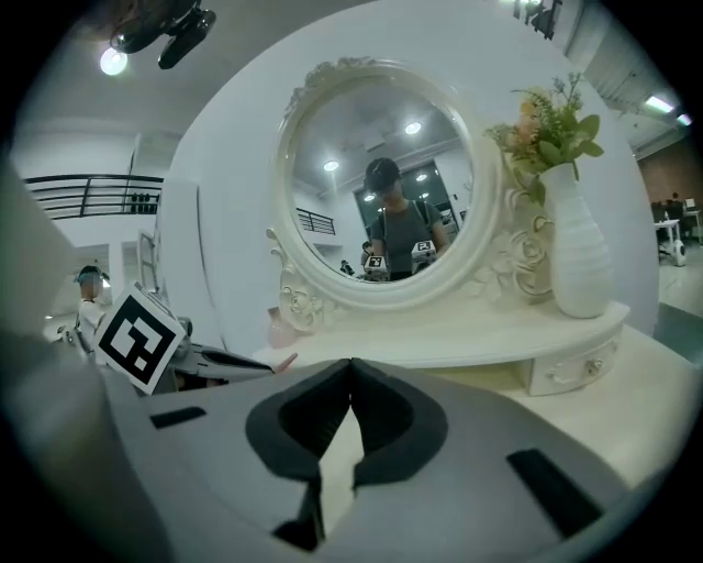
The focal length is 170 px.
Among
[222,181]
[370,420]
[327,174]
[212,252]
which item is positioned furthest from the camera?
[212,252]

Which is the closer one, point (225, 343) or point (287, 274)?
point (287, 274)

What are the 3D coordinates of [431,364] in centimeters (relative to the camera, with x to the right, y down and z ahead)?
(10.8, 11.3, 19.3)

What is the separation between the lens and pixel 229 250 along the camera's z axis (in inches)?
26.10

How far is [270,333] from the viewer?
1.315 feet

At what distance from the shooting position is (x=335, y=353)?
0.971ft

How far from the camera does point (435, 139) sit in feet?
0.856

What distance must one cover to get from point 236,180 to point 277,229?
421mm

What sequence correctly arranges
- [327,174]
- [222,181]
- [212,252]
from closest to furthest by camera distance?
[327,174] → [222,181] → [212,252]

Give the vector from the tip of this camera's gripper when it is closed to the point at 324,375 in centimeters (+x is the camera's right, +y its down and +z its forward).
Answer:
(-0.7, -0.1, -2.5)

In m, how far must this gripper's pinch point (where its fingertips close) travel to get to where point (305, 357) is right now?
0.232

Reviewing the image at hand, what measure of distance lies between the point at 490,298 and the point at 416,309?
0.446ft

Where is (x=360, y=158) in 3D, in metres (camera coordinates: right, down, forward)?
(0.027, -0.287, 0.345)

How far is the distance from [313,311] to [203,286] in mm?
913

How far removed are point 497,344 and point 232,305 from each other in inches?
37.18

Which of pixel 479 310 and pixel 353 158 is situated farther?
pixel 353 158

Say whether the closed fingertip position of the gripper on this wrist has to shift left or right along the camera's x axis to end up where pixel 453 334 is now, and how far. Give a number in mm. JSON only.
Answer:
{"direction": "right", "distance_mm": 175}

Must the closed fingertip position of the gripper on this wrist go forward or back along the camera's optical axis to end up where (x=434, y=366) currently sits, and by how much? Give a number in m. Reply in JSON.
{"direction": "forward", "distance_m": 0.084}

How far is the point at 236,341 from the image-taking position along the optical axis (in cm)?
75.6

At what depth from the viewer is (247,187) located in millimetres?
540

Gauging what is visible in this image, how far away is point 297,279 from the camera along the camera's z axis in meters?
0.428

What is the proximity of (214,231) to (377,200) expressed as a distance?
2.883 ft

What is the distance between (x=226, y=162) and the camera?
60.4cm

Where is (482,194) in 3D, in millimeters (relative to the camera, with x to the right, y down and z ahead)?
(223, -143, 216)

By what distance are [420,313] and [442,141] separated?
357 millimetres

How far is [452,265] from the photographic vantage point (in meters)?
0.255

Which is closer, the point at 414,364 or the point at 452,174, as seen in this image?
the point at 414,364
